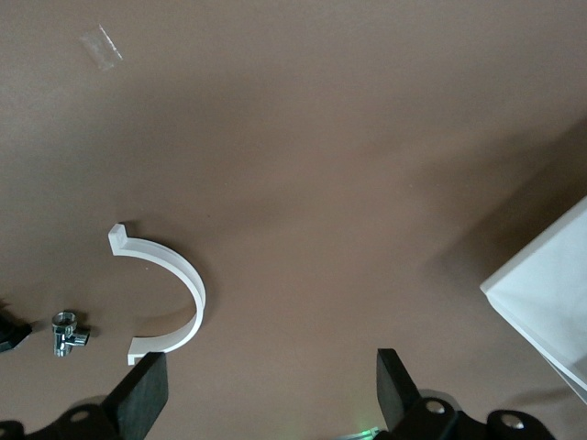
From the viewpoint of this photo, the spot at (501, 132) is 36 cm away.
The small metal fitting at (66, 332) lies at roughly 42 cm from the camera.
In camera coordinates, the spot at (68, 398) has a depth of 50 cm.
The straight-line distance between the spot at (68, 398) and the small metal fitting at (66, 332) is 15 cm.
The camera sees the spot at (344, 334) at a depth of 48 cm.
